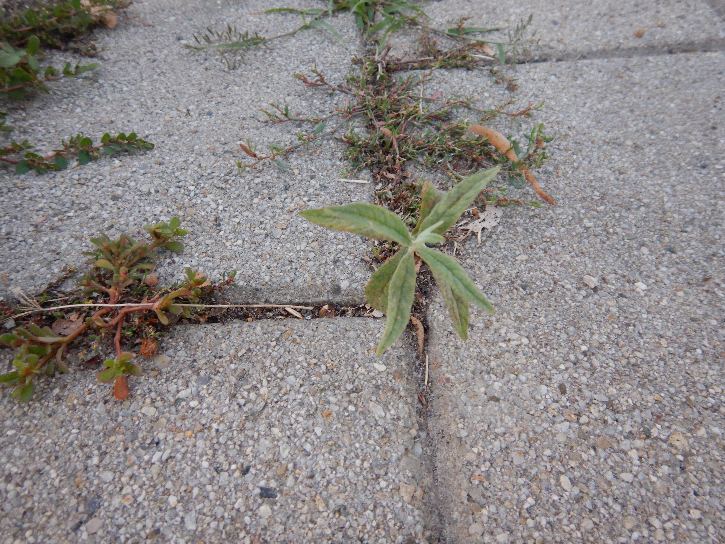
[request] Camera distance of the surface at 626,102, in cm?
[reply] 43.8 centimeters.
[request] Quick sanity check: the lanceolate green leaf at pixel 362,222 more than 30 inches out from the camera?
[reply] No.
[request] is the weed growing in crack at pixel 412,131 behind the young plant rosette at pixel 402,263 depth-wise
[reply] Yes.
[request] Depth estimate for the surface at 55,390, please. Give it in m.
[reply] Its depth is about 0.307 meters.
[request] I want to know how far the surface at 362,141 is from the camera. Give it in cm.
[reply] Somewhere near 40.1 centimeters.
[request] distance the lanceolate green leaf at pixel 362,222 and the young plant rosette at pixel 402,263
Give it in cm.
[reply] They're about 3.5 centimeters apart.
